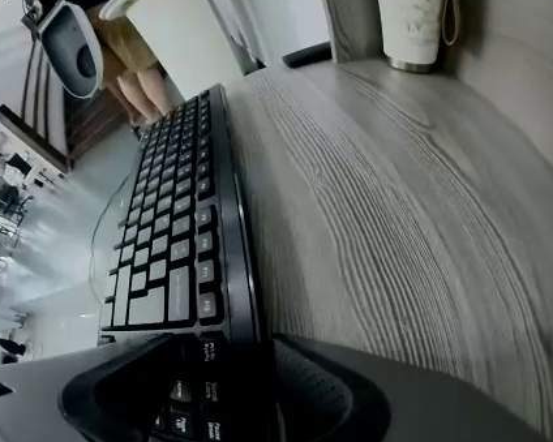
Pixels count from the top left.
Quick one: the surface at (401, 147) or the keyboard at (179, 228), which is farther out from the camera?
surface at (401, 147)
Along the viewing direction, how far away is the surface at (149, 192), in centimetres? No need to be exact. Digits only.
14
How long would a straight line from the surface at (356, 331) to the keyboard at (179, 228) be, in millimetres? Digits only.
124
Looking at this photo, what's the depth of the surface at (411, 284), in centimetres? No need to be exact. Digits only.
10
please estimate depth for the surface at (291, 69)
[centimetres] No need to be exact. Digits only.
25
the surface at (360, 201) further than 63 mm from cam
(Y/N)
Y
